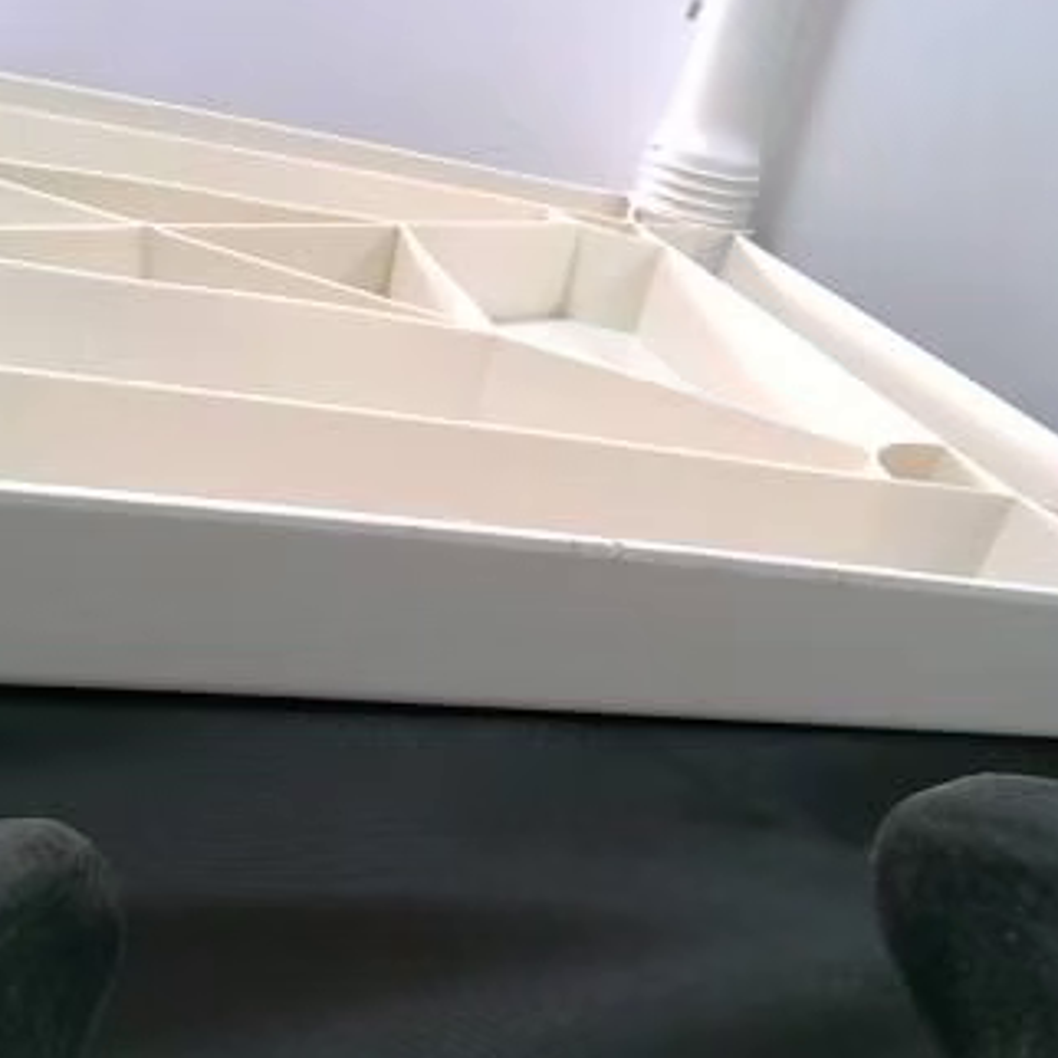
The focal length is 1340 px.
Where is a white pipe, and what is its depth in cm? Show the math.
Location: (701, 175)
Edges: (682, 79), (783, 107)
Apparent size = √((783 - 682)² + (107 - 79)²) = 105 px
Physical size ≈ 4.1 cm
Depth = focal length · physical size / apparent size = 1340 · 4.1 / 105 = 52.3 cm
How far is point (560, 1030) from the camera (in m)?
0.16
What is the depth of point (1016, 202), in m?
0.48
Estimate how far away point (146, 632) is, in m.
0.18
